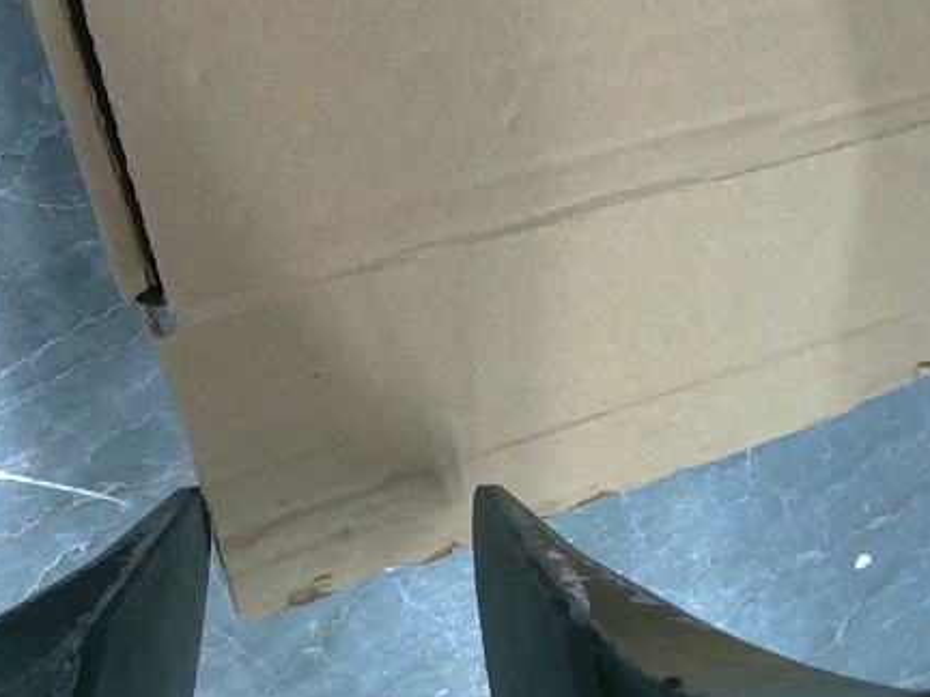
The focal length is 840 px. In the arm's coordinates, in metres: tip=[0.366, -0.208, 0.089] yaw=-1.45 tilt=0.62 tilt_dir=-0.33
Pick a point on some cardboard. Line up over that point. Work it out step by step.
Cardboard: pixel (550, 190)
Going straight down, the gripper lands at: (331, 502)
Gap right in the image ~ 0.040 m
Gap up in the image ~ 0.053 m
Image right, in the arm's axes = (cos(yaw), sin(yaw)) = (cos(-1.45), sin(-1.45)) = (0.121, -0.993)
Image up, in the arm's axes = (-sin(yaw), cos(yaw)) = (0.993, 0.121)
Move = gap right * image right + gap up * image up = 0.040 * (0.121, -0.993) + 0.053 * (0.993, 0.121) = (0.057, -0.033) m
New position = tip + move = (0.366, -0.208) + (0.057, -0.033) = (0.423, -0.241) m
Distance to move = sqrt(0.057**2 + (-0.033)**2) = 0.066 m
Lined up before the move (within 0.02 m)? 0.066 >= 0.02, so no
